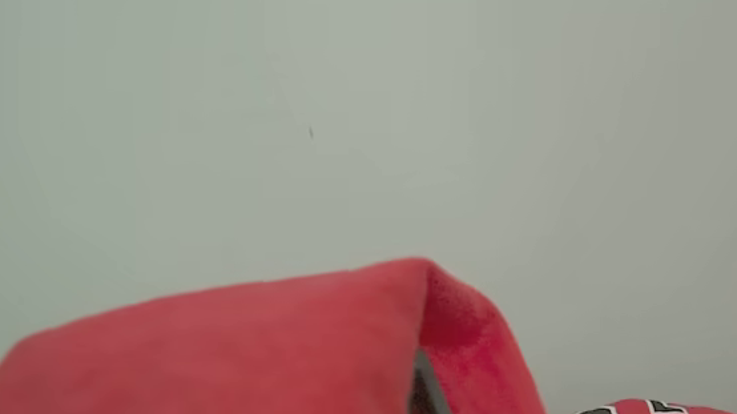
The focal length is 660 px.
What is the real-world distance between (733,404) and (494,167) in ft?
1.220

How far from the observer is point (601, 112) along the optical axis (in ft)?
1.965

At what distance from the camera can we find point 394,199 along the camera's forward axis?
602 mm

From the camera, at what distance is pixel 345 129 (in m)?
0.590

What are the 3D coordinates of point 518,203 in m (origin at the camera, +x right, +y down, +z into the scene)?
(0.138, -0.003, 0.610)

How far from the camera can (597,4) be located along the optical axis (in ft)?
1.911

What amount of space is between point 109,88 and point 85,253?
14.5 cm

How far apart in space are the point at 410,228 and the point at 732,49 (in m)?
0.325

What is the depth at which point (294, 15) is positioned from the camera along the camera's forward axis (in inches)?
22.50

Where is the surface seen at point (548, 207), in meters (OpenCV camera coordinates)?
(0.167, 0.000, 0.612)

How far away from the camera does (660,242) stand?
62.2 centimetres

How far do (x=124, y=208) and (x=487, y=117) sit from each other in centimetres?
33.1

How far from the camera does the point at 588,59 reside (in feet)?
1.935

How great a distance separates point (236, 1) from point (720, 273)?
513 mm

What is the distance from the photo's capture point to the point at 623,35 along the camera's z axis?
1.928ft

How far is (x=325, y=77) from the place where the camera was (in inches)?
22.89

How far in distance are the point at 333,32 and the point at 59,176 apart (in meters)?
0.265

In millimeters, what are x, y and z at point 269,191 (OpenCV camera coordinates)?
(-89, -13, 594)
